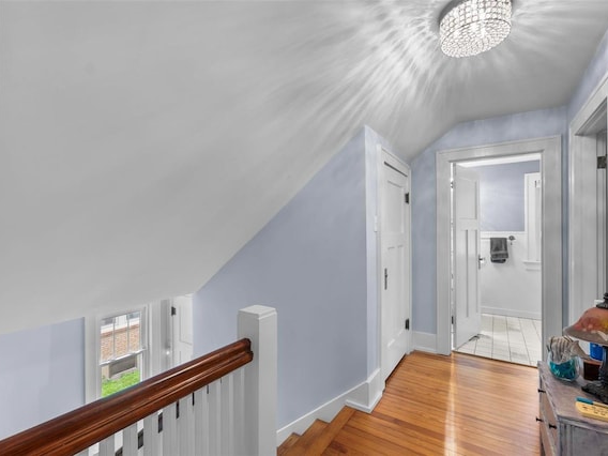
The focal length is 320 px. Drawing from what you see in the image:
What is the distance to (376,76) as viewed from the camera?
1.74 m

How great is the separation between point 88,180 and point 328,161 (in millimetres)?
1409

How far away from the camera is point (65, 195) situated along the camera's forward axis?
1256mm

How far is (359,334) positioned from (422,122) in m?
1.76

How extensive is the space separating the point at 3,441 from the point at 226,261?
2078 millimetres

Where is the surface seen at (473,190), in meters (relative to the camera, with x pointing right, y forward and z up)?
(1.87, 3.44, 0.42)

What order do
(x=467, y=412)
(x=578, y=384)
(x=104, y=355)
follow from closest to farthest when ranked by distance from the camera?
1. (x=578, y=384)
2. (x=467, y=412)
3. (x=104, y=355)

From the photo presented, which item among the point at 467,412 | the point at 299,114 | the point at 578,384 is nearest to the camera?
the point at 578,384

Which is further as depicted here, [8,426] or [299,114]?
[8,426]

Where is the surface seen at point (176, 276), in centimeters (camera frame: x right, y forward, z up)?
(-94, 239, -36)

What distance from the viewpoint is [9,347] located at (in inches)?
88.9

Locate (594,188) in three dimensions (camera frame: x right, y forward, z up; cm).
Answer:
(201, 213, 27)

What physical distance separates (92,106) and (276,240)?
1.56 metres

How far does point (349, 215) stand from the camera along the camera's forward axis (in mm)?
2198

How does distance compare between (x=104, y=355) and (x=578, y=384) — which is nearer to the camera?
(x=578, y=384)

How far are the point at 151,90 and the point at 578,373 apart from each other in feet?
6.41

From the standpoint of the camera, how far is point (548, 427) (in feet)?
4.22

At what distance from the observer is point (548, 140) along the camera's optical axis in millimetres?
2583

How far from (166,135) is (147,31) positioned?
403 millimetres

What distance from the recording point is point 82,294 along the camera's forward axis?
1862mm

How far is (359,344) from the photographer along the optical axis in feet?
7.09

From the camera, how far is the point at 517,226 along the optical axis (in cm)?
447

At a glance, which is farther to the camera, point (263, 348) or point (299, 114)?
point (299, 114)
